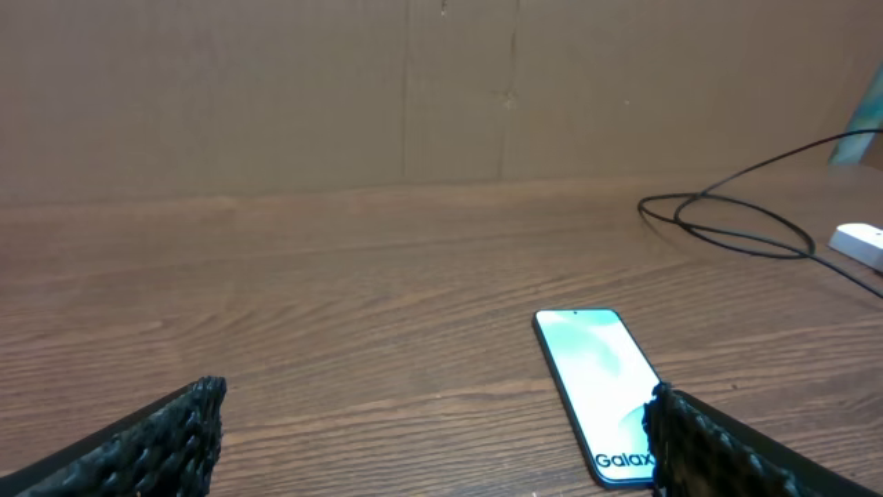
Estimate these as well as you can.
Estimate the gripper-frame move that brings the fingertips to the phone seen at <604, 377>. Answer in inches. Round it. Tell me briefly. Go 5 inches right, 6 inches down and 7 inches forward.
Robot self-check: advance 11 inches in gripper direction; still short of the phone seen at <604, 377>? nope
